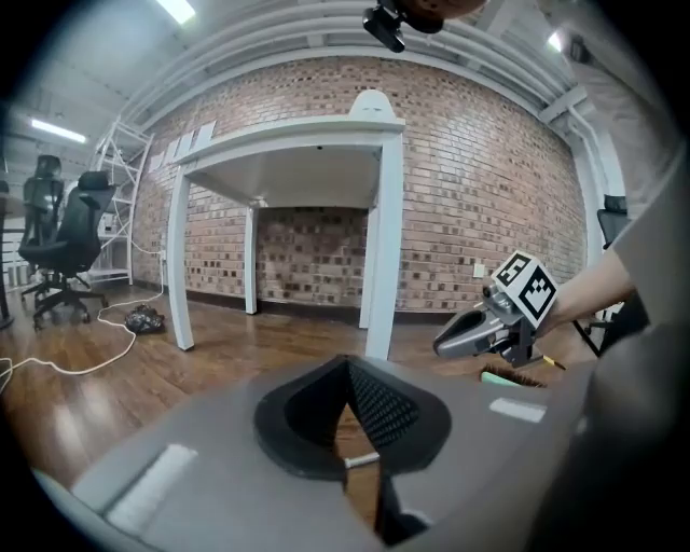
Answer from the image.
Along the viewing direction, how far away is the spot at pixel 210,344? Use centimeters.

About 56.4 centimeters.

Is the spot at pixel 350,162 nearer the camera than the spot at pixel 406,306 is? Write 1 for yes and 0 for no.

1

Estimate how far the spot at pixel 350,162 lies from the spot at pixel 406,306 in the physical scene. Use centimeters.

About 85.3 centimeters.

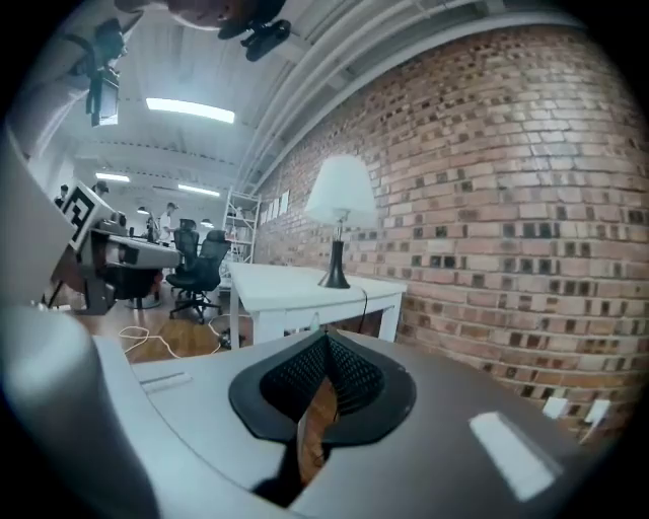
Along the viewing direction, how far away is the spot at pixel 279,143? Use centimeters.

About 238.4 centimeters.

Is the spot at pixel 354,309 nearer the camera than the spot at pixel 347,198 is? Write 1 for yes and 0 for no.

0

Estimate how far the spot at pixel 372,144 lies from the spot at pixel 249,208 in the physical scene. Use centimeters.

About 321.6 centimeters.

